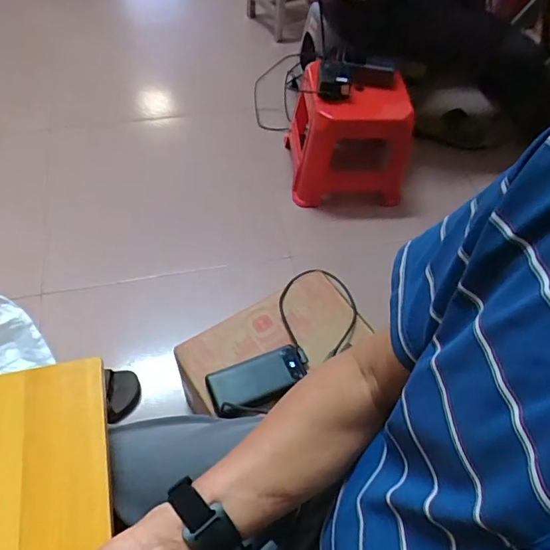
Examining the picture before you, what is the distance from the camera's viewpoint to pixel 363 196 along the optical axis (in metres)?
1.182

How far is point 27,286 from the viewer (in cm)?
155.8

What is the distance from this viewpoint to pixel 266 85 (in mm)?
1374

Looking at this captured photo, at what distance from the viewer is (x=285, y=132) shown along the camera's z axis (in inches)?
53.10

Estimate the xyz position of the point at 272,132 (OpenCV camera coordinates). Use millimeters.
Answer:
(-6, -395, 1332)

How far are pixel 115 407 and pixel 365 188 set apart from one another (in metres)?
0.741

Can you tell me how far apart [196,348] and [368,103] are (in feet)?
2.166

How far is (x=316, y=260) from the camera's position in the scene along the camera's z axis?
3.866ft

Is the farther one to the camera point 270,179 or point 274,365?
point 270,179

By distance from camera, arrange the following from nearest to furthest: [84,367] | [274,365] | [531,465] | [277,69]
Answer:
[531,465] < [84,367] < [274,365] < [277,69]

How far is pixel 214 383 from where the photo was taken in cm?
74.6

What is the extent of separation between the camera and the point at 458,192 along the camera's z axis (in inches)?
48.17

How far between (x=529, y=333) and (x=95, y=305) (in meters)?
1.034

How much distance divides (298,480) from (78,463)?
0.706ft

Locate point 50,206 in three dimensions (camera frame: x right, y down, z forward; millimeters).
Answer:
(-691, -211, 1475)

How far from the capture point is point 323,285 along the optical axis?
87.5 centimetres

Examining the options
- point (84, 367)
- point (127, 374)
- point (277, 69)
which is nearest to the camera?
point (84, 367)

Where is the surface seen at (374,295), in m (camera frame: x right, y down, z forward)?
(0.243, 0.051, 1.176)

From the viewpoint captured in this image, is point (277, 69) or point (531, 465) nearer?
point (531, 465)

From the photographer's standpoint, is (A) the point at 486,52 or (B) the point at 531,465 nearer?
(B) the point at 531,465

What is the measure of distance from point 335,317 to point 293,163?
2.302 ft

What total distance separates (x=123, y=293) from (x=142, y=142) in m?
0.509

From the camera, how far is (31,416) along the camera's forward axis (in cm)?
47.1
